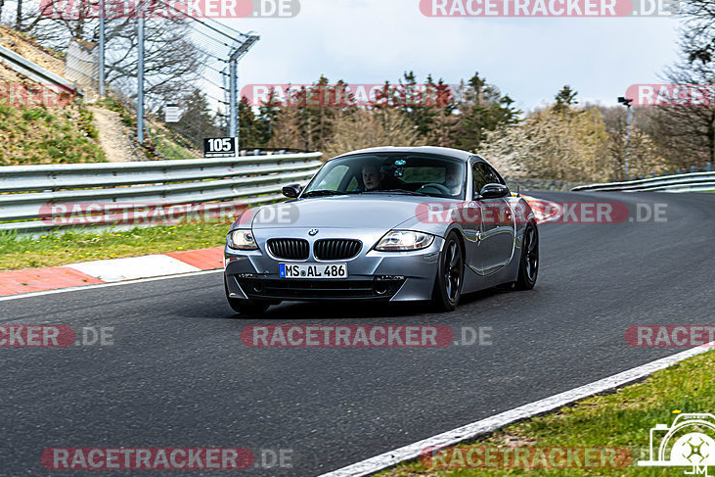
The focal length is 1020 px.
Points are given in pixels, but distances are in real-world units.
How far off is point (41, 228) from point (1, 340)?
6604 millimetres

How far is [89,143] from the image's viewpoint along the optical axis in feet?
98.9

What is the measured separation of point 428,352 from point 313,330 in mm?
1162

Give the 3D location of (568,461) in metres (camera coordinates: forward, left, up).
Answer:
(4.21, -0.87, -0.92)

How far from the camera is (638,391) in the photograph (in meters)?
5.62

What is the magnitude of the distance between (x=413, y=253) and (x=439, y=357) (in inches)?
62.3

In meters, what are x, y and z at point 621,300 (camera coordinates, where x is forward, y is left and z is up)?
(9.36, -2.43, -0.57)

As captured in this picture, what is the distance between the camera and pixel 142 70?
2876 centimetres

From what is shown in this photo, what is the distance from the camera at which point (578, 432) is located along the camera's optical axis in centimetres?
474

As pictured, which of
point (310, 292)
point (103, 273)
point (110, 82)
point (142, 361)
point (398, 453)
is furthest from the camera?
point (110, 82)

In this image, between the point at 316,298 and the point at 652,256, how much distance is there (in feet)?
21.5

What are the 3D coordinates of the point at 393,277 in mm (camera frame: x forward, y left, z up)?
(8123, -288, -311)

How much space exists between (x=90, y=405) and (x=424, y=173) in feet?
16.0

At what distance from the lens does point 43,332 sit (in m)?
7.77

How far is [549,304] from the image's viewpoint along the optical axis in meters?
9.29

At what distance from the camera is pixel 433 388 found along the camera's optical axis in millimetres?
5845

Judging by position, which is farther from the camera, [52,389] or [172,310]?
[172,310]

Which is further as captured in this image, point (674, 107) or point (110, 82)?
point (674, 107)

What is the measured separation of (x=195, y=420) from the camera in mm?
5077

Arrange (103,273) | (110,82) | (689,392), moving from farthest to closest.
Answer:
(110,82), (103,273), (689,392)

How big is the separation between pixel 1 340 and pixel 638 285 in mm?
6192

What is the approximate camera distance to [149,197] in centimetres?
1569

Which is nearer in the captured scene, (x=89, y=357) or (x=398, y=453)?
(x=398, y=453)
